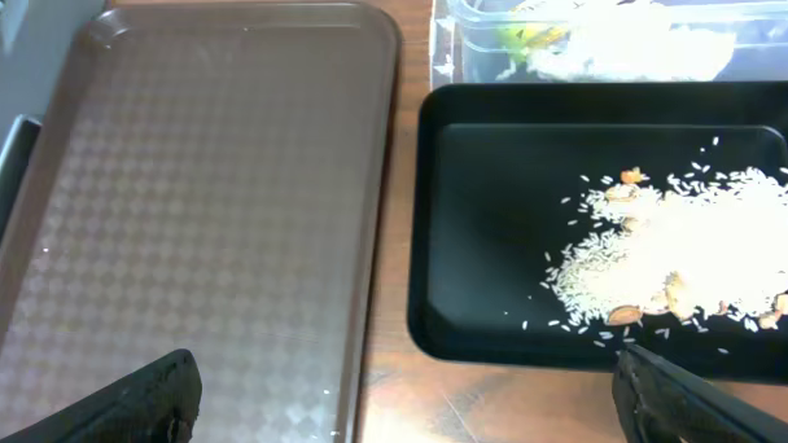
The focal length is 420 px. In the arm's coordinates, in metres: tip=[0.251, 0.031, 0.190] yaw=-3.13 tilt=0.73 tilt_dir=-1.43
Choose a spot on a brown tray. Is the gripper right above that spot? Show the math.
Brown tray: at (189, 237)
Spot straight below the gripper: (433, 367)
Error right in the image ≈ -0.189 m
Error up in the image ≈ 0.095 m
Image right, in the arm's axes = (cos(yaw), sin(yaw)) = (cos(-3.13), sin(-3.13)) = (-1.000, -0.012)
Image up, in the arm's axes = (-sin(yaw), cos(yaw)) = (0.012, -1.000)
Move = error right * image right + error up * image up = -0.189 * (-1.000, -0.012) + 0.095 * (0.012, -1.000) = (0.190, -0.093) m
Goal = tip + move = (0.251, 0.031) + (0.190, -0.093) = (0.441, -0.062) m
Length of the move = sqrt(0.190^2 + (-0.093)^2) = 0.212 m
Lined up (within 0.02 m)? 0.212 >= 0.02, so no
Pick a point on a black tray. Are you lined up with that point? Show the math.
Black tray: at (512, 137)
Spot straight below the gripper: (433, 367)
Error right in the image ≈ 0.064 m
Error up in the image ≈ 0.166 m
Image right, in the arm's axes = (cos(yaw), sin(yaw)) = (cos(-3.13), sin(-3.13)) = (-1.000, -0.012)
Image up, in the arm's axes = (-sin(yaw), cos(yaw)) = (0.012, -1.000)
Move = error right * image right + error up * image up = 0.064 * (-1.000, -0.012) + 0.166 * (0.012, -1.000) = (-0.062, -0.167) m
Goal = tip + move = (0.251, 0.031) + (-0.062, -0.167) = (0.189, -0.136) m
Length of the move = sqrt((-0.062)^2 + (-0.167)^2) = 0.178 m
Lined up (within 0.02 m)? 0.178 >= 0.02, so no
